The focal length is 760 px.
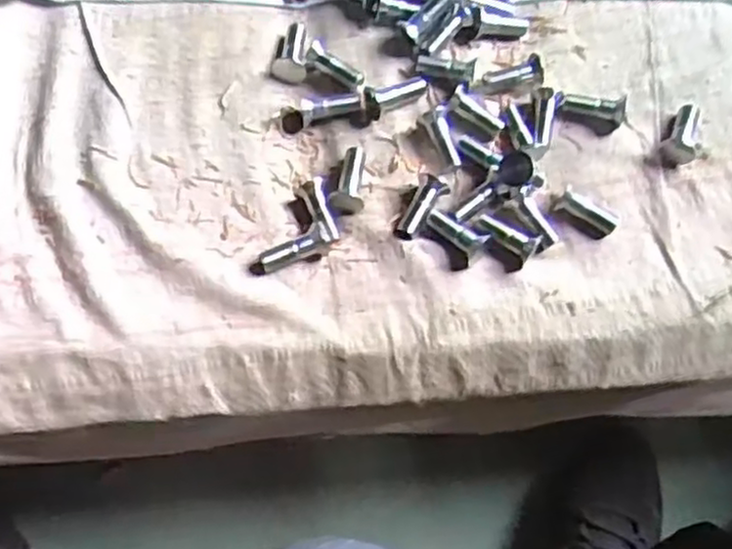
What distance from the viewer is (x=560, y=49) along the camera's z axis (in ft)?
1.551

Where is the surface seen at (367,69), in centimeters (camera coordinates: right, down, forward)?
(0.1, -12.3, 45.8)

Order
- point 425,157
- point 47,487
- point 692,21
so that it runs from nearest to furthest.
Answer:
point 425,157
point 692,21
point 47,487

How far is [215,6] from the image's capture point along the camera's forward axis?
46.9 cm

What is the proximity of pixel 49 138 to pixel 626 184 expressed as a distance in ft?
1.082

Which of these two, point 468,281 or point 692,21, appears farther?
point 692,21

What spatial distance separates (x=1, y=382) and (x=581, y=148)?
340mm

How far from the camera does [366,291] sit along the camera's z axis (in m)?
0.407

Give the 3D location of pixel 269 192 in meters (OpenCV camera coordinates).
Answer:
(-0.054, -0.045, 0.423)

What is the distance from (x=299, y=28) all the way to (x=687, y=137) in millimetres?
240

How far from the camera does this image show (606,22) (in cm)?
48.5

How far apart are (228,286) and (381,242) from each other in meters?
0.086

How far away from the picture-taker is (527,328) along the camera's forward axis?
1.328ft

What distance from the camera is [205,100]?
0.442 m

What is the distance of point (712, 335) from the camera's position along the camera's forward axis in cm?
42.3

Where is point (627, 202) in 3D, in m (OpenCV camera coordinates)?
(0.151, -0.041, 0.440)

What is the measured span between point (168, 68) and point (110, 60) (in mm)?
34

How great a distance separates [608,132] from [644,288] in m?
0.097

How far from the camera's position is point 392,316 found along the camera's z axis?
0.400 metres

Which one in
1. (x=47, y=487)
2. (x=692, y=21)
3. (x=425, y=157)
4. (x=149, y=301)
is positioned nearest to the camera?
(x=149, y=301)

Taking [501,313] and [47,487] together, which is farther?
[47,487]

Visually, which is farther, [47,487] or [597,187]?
[47,487]

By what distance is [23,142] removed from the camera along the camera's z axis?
432mm
